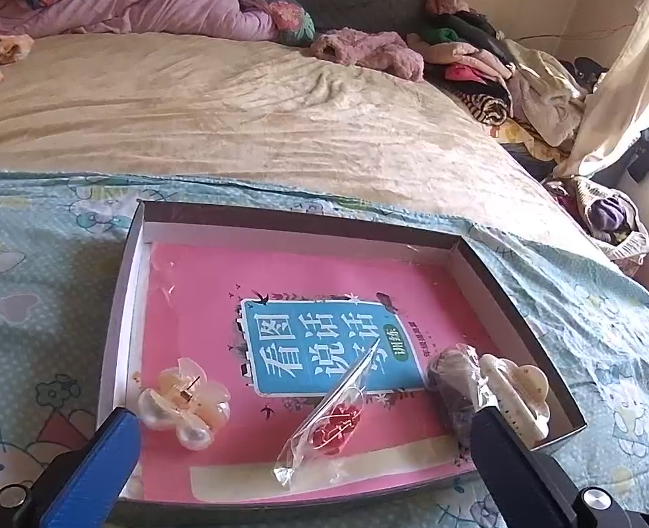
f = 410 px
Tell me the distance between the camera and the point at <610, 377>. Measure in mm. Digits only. 343
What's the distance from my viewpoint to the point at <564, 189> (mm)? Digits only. 1494
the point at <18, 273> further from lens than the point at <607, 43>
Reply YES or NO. NO
